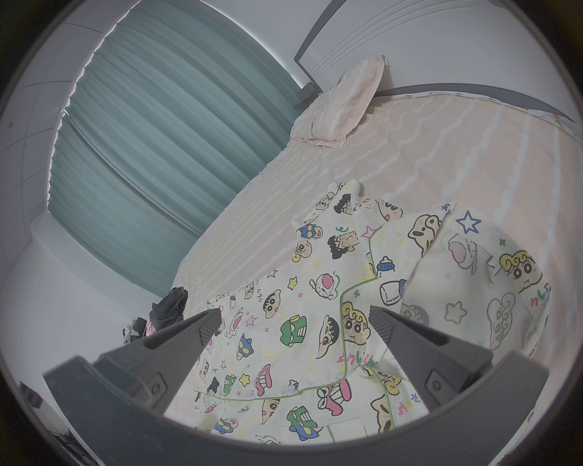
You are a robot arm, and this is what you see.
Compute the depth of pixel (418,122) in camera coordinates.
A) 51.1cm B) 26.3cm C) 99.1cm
B)

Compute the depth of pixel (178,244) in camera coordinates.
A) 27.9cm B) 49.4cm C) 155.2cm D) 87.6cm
C)

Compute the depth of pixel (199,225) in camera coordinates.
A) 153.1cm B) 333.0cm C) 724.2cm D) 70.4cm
A)

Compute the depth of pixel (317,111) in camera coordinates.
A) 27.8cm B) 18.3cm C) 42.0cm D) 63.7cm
D)

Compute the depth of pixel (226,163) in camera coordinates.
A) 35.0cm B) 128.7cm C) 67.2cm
B)

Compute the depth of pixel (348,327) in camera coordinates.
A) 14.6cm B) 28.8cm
A)

